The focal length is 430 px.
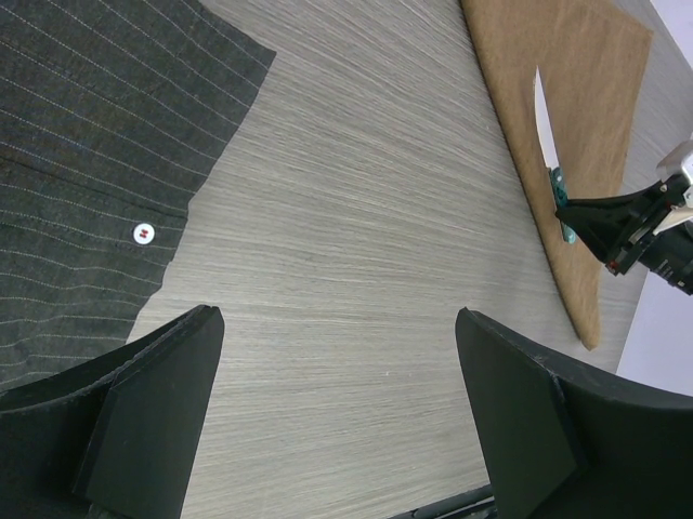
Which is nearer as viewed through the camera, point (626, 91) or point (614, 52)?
point (614, 52)

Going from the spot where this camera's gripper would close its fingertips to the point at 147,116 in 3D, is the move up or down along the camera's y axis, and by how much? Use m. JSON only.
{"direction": "up", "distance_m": 0.088}

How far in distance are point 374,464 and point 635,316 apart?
0.65 m

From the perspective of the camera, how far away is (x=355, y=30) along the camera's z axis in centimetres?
31.4

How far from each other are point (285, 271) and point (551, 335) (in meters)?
0.46

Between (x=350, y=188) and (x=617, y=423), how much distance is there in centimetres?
29.6

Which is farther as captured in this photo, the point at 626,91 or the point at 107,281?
the point at 626,91

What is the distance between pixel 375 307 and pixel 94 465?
32.4cm

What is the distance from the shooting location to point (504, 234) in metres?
0.48

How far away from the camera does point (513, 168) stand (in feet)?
1.54

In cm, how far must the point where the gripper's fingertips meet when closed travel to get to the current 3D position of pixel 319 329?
21.1

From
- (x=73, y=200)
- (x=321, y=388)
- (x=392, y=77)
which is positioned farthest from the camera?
(x=321, y=388)

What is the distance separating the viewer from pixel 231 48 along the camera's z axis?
21.8 centimetres

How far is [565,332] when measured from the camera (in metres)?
0.64

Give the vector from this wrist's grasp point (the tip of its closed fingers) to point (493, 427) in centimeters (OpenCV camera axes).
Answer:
(4.2, 2.6, -3.7)

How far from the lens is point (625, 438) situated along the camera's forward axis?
0.197 ft

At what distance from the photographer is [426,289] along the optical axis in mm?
425

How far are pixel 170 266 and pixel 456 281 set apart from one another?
29.1 cm

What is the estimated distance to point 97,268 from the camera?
0.22 meters

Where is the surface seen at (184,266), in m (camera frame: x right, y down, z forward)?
(-0.107, 0.003, 0.278)

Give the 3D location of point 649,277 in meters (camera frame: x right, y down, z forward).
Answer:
(0.582, 0.030, 0.812)

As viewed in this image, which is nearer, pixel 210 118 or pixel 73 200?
pixel 73 200

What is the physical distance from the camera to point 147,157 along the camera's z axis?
0.692 ft

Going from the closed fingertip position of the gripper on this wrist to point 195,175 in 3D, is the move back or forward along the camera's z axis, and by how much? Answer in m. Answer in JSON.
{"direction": "forward", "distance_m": 0.088}

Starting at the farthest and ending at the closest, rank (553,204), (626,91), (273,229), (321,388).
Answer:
(626,91)
(553,204)
(321,388)
(273,229)

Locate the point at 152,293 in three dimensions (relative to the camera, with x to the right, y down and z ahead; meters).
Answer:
(-0.117, 0.019, 0.254)

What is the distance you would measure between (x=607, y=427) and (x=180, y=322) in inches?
4.10
